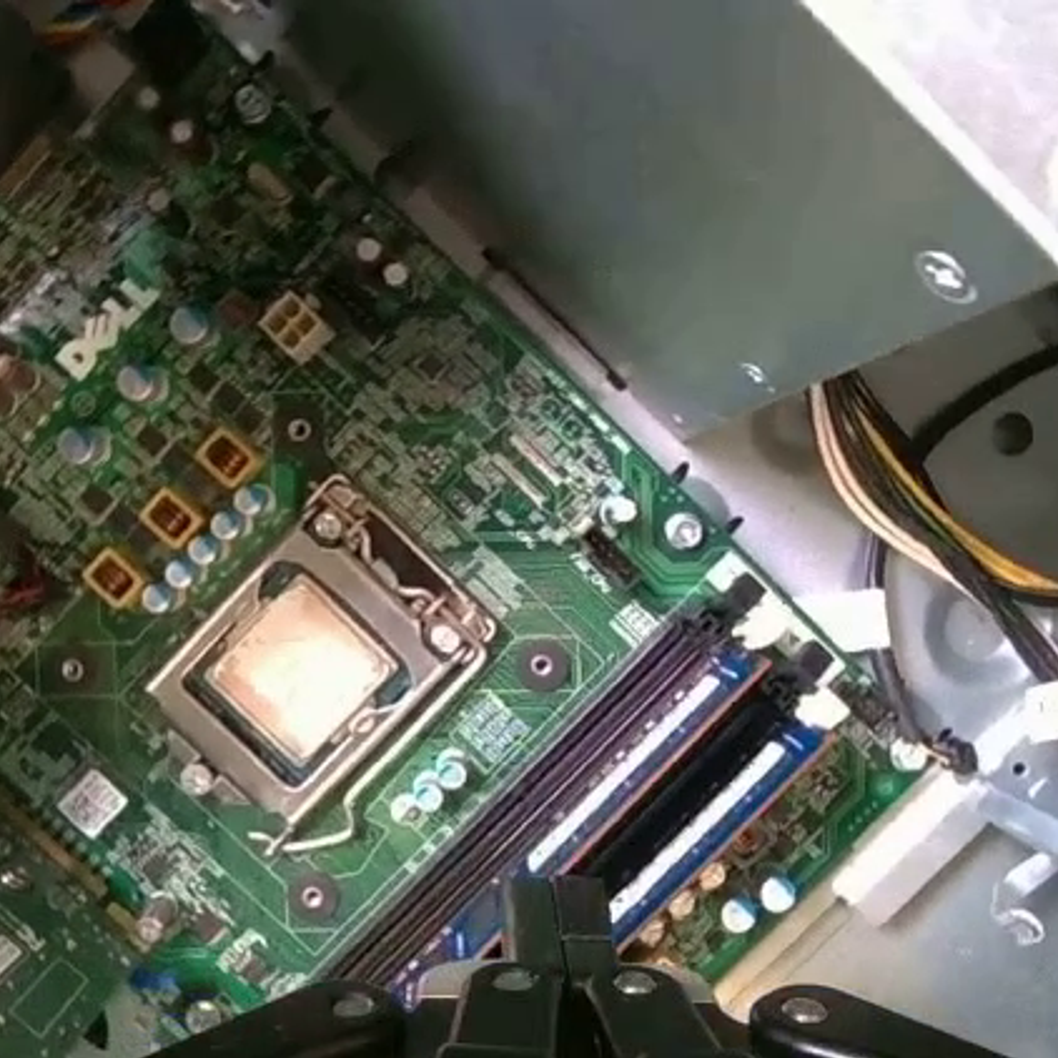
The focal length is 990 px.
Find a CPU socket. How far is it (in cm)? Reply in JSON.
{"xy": [352, 638], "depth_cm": 21.8}
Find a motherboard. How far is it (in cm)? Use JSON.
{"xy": [251, 615], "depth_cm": 21.8}
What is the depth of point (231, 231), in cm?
21.6
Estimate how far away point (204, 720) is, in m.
0.22
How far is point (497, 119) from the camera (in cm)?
15.2
